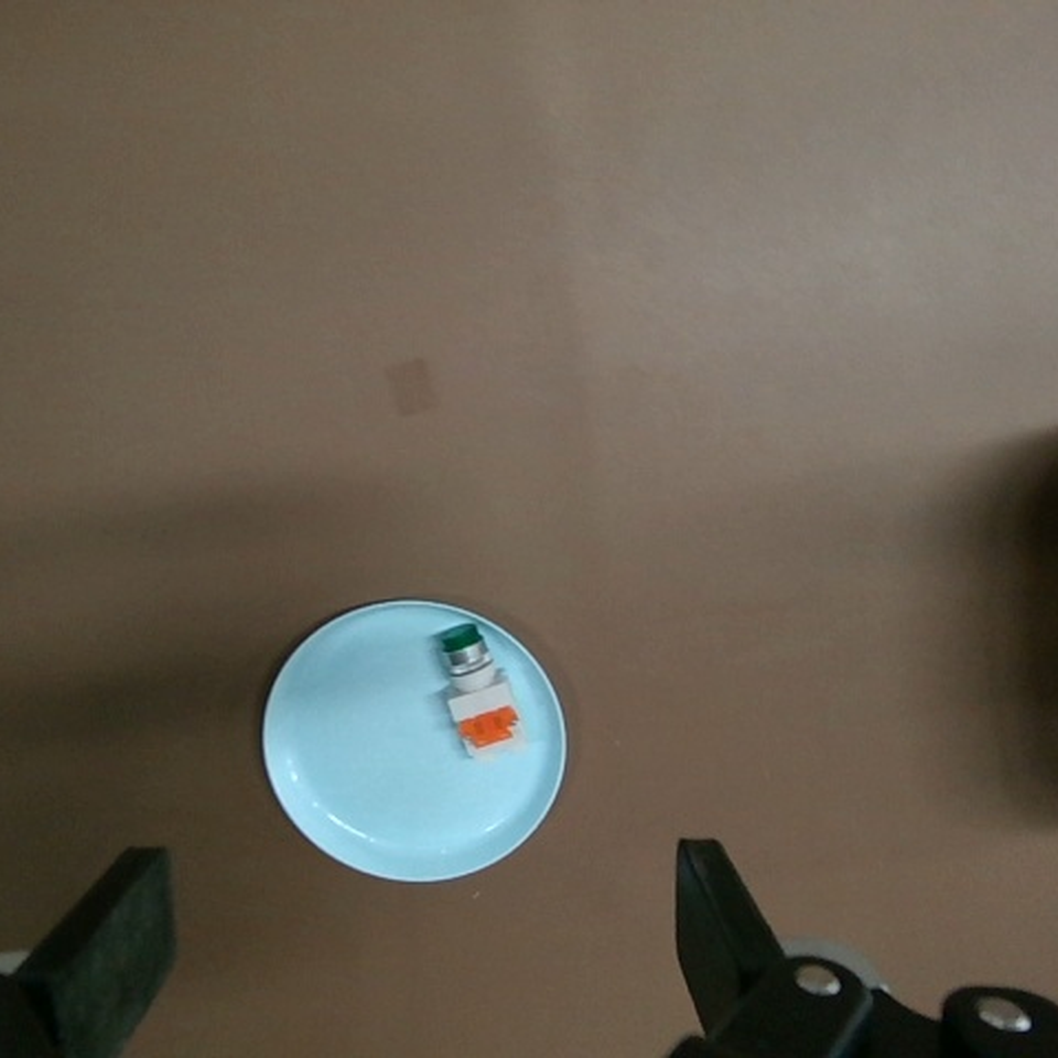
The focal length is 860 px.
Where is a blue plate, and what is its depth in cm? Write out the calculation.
Position in the image: (375, 781)
Edges: (281, 674), (547, 807)
Size in pixels = sqrt((547 - 281)^2 + (807 - 674)^2) = 297 px
Real size ≈ 18.3 cm
Depth = focal length * real size / size in pixels = 860 * 18.3 / 297 = 53.0 cm
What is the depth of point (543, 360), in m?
0.488
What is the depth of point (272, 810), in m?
0.547
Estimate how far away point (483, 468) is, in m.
0.501
